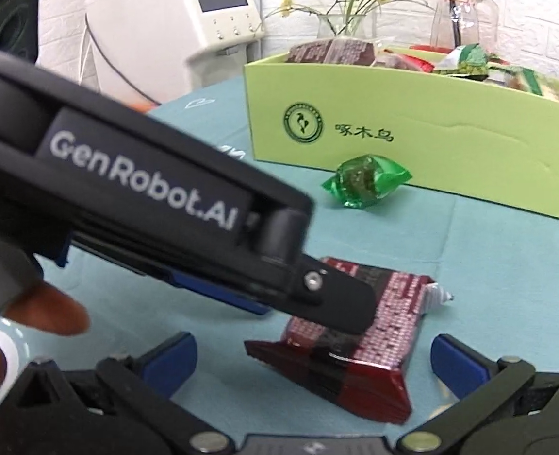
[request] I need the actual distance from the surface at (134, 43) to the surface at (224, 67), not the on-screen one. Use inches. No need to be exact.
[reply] 10
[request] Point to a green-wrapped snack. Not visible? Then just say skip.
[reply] (364, 181)
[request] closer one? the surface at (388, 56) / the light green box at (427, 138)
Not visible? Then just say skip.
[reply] light green box at (427, 138)
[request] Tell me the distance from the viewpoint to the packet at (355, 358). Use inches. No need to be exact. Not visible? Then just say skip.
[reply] 5
